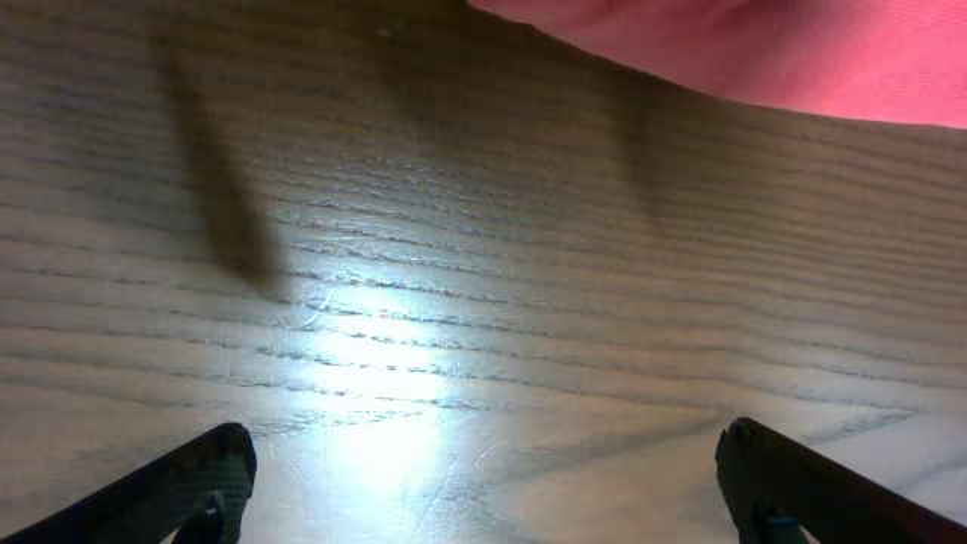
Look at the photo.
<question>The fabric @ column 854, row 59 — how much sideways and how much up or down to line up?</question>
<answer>8.8 cm to the right, 6.7 cm up</answer>
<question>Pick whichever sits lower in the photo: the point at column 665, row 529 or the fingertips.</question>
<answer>the point at column 665, row 529</answer>
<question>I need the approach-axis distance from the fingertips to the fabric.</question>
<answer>approx. 5.5 cm</answer>
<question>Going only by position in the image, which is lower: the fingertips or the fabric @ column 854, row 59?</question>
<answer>the fingertips</answer>
